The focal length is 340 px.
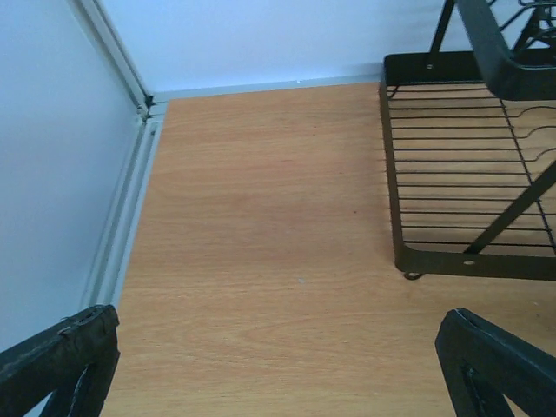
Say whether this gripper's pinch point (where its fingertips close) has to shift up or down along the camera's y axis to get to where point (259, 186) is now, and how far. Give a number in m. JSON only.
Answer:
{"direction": "up", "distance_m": 0.059}

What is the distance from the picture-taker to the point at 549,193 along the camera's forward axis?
384 mm

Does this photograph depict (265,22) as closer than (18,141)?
No

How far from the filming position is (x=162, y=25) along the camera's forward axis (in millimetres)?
472

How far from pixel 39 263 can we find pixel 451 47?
1.897 ft

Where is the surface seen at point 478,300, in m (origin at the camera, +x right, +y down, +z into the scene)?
(0.201, 0.093, 0.333)

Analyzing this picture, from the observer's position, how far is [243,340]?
0.339 m

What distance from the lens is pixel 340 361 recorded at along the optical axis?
0.319 meters

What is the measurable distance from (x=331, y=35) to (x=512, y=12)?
23.6cm

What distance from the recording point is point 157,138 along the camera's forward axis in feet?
1.673

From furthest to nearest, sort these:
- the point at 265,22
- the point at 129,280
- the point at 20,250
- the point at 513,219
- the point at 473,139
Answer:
the point at 265,22 → the point at 473,139 → the point at 129,280 → the point at 20,250 → the point at 513,219

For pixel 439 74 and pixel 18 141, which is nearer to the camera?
pixel 18 141

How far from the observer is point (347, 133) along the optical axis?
0.464 meters

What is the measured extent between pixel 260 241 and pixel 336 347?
0.141 m

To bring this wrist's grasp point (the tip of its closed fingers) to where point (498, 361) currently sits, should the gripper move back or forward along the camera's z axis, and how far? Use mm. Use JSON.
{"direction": "back", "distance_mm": 27}

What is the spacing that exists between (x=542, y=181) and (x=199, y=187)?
0.356 m

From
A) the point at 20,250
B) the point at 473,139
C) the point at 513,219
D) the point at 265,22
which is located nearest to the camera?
the point at 513,219

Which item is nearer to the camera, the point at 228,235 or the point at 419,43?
the point at 228,235

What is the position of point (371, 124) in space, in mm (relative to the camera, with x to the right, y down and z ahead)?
(133, -112, 468)

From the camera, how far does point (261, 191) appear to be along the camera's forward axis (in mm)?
430

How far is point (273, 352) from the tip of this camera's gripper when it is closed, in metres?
0.259

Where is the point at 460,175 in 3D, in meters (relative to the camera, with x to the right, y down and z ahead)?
(0.224, -0.037, 0.408)

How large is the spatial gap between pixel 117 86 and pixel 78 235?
23.7 cm

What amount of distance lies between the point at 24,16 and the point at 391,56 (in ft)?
1.355

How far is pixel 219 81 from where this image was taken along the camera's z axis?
55.4 centimetres

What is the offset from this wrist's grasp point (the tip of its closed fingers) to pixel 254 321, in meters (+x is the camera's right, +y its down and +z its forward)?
(-0.022, 0.084, 0.253)

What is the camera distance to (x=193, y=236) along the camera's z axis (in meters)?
0.408
